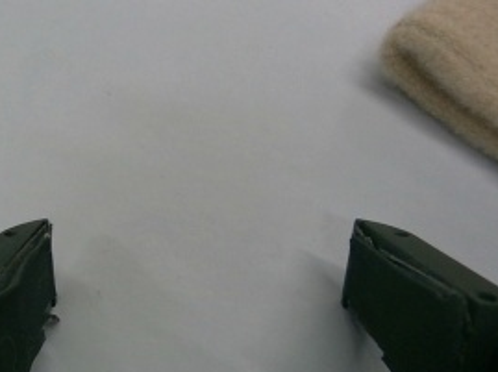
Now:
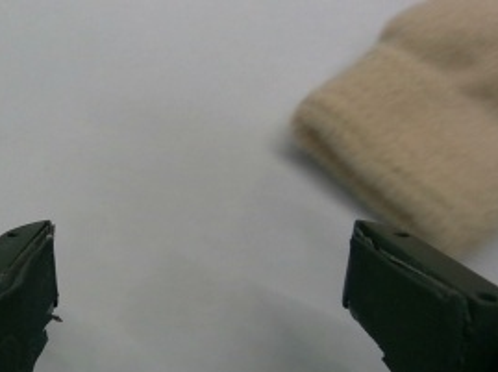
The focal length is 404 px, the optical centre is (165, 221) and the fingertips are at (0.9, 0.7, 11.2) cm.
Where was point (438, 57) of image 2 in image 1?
out of view
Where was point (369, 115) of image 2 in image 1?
[477, 36]
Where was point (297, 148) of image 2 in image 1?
[385, 78]
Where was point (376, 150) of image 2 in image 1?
[487, 72]
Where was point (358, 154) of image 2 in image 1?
[465, 77]
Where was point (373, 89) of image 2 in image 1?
[479, 9]
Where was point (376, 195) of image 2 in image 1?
[482, 123]
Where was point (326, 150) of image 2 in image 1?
[423, 77]
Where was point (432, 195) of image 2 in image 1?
out of view
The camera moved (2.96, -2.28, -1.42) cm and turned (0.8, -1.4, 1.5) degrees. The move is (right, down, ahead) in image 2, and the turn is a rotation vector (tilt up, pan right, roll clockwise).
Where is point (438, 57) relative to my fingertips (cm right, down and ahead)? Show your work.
Match in image 1: out of view, so can't triangulate
Estimated depth ~ 15.1 cm
Right of the camera = (x - centre x) * depth / focal length = (438 - 165) * 15.1 / 404 = 10.2 cm
Down from the camera = (y - centre y) * depth / focal length = (57 - 221) * 15.1 / 404 = -6.1 cm
From the fingertips = (right, down, depth) - fingertips = (10.2, -6.1, 15.1) - (0.9, 0.7, 11.2) = (9.3, -6.8, 3.9) cm
Is that point where the fingertips would close? no
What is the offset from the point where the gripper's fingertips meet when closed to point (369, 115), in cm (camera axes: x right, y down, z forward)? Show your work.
Match in image 1: (477, 36)
Lens distortion: small
Without the rotation = (477, 36) rotated by (-0.8, 1.4, -1.5) degrees = (486, 31)
Disparity in x = 486 - 369 = 117 px
Pixels from centre = 486 - 165 = 321 px
Depth = (focal length * move right - pixels from centre * move ahead) / disparity = (404 * 2.96 - 321 * (-1.42)) / 117 = (1195.84 - (-455.82)) / 117 = 1651.66 / 117 = 14.1 cm
Right of the camera = (x - centre x) * depth / focal length = (369 - 165) * 14.1 / 404 = 7.1 cm
Down from the camera = (y - centre y) * depth / focal length = (115 - 221) * 14.1 / 404 = -3.7 cm
From the fingertips = (right, down, depth) - fingertips = (7.1, -3.7, 14.1) - (0.9, 0.7, 11.2) = (6.2, -4.4, 2.9) cm
Is that point where the fingertips would close? no
